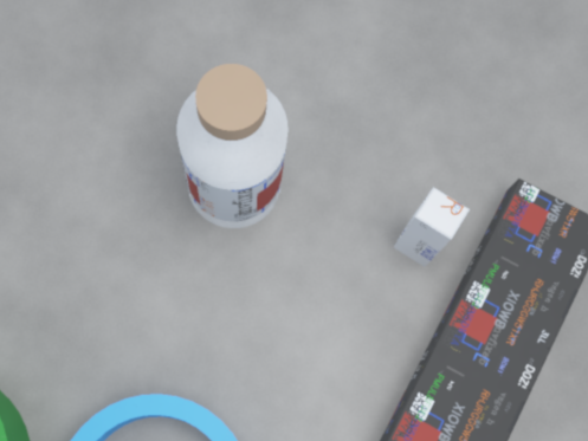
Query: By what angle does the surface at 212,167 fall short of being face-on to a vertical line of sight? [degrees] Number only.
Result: 64
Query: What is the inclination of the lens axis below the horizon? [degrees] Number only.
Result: 75
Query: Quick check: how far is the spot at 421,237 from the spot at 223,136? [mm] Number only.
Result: 124
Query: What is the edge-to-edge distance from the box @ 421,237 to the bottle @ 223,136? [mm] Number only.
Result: 67
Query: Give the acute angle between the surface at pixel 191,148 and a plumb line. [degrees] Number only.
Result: 26
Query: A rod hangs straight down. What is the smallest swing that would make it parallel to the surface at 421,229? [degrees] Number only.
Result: 0
